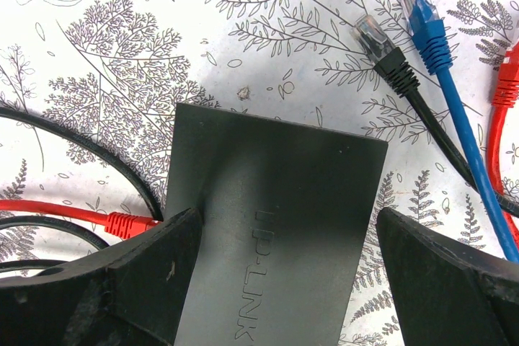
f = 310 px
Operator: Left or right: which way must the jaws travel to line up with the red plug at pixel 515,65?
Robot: right
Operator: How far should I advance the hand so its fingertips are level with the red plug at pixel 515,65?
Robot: 5.5 centimetres
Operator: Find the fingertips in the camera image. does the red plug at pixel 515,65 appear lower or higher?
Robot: higher
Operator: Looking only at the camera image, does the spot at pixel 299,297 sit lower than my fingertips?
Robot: yes
